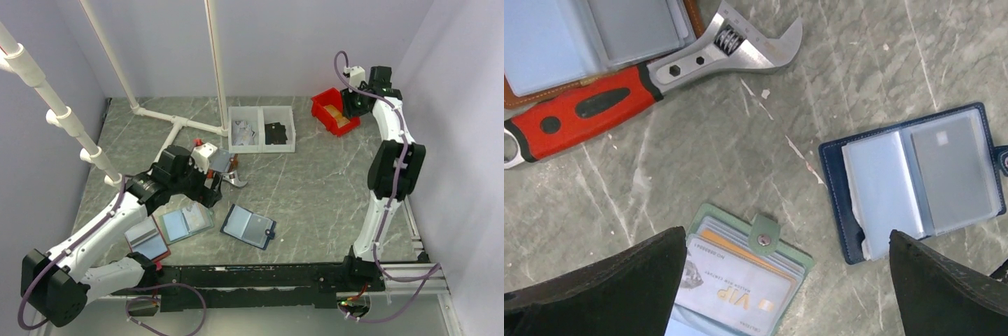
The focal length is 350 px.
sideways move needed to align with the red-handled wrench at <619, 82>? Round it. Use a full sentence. The off-center distance of the red-handled wrench at <619, 82> from the gripper centerline is 5 inches left.
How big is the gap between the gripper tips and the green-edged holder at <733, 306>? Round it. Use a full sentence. From the end effector fingertips to the green-edged holder at <733, 306> it is 6 inches.
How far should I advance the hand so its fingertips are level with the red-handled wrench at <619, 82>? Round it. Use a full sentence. The approach depth from the fingertips to the red-handled wrench at <619, 82> is about 6 inches.
